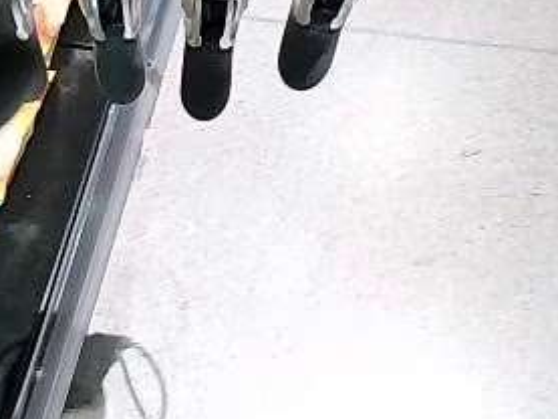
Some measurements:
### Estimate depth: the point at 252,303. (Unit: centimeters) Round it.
69

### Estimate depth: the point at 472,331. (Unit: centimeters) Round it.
73

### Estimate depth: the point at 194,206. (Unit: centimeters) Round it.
72

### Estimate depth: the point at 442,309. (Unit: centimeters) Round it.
73

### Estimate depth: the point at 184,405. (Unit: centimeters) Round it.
64

